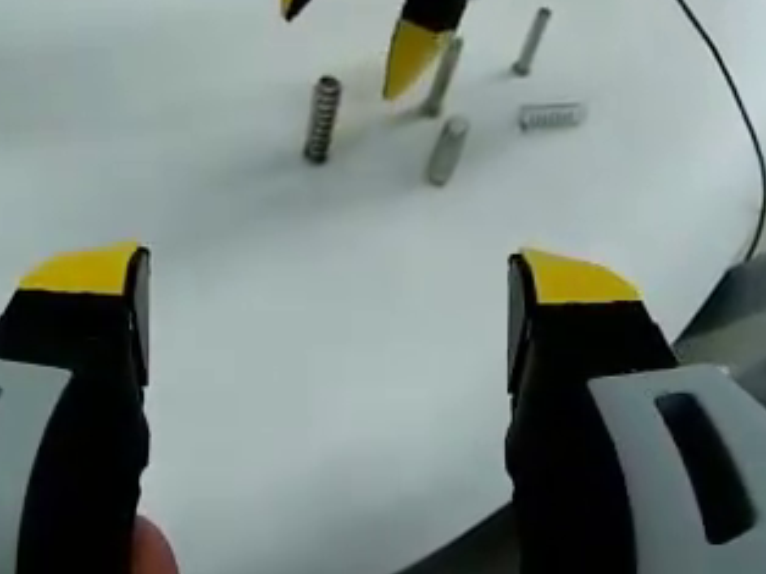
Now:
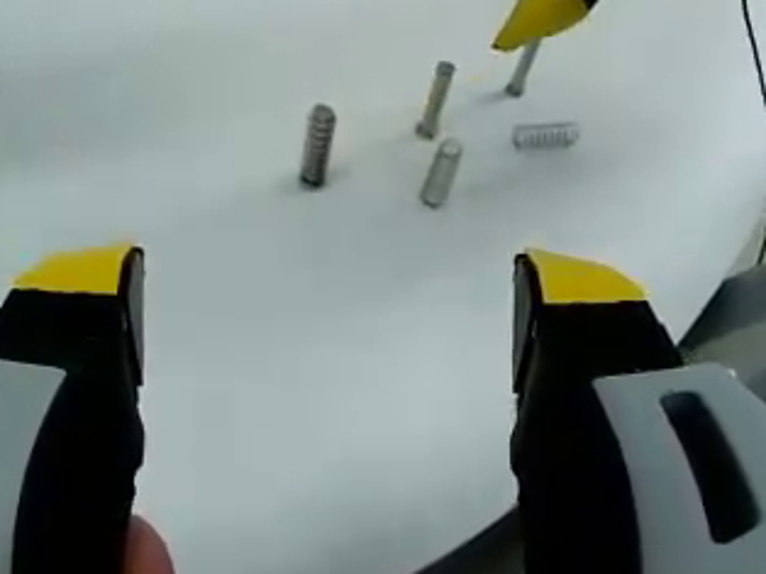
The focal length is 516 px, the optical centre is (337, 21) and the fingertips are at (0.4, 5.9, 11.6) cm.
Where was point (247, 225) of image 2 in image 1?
[250, 204]
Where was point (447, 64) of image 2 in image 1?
[455, 39]
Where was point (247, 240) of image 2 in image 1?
[250, 217]
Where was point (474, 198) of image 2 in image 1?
[478, 178]
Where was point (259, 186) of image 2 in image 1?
[262, 163]
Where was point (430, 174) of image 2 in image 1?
[435, 153]
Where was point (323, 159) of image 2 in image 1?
[327, 134]
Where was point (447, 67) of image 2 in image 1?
[455, 42]
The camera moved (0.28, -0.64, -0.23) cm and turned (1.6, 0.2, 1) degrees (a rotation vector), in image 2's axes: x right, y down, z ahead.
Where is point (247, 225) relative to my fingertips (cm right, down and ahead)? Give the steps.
Match in image 1: (250, 204)
Lens distortion: small
With the camera's turn undone = (250, 204) rotated by (-1.6, -0.2, -1) degrees = (251, 222)
Shift in x = 251 - 247 = 4 px, too small to triangulate
Estimated depth ≈ 26.8 cm
Right of the camera ≈ -5.0 cm
Down from the camera ≈ 11.4 cm
Offset = (right, down, depth) - fingertips = (-5.0, 11.4, 26.8) - (0.4, 5.9, 11.6) = (-5.4, 5.5, 15.2) cm
Between the fingers? no
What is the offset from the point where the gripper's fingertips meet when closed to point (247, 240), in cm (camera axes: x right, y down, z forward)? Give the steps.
Match in image 1: (250, 217)
Lens distortion: too large to triangulate
Estimated depth ≈ 26.0 cm
Right of the camera ≈ -4.9 cm
Down from the camera ≈ 11.9 cm
Offset = (right, down, depth) - fingertips = (-4.9, 11.9, 26.0) - (0.4, 5.9, 11.6) = (-5.3, 6.0, 14.4) cm
Between the fingers? no
